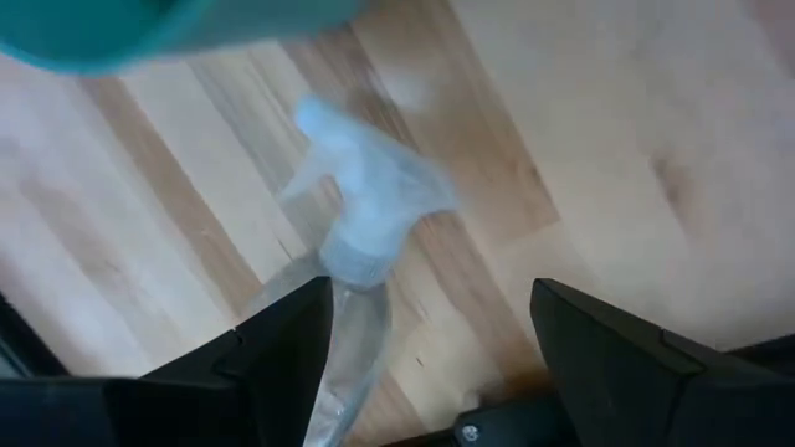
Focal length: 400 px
Query: Which horizontal and vertical shift centers the end effector on the spray bottle located at (395, 188)?
Result: 0.013 metres left, then 0.007 metres up
Query: How far away along the pointing direction is the spray bottle located at (395, 188) from the gripper fingertips?
Result: approx. 0.091 metres
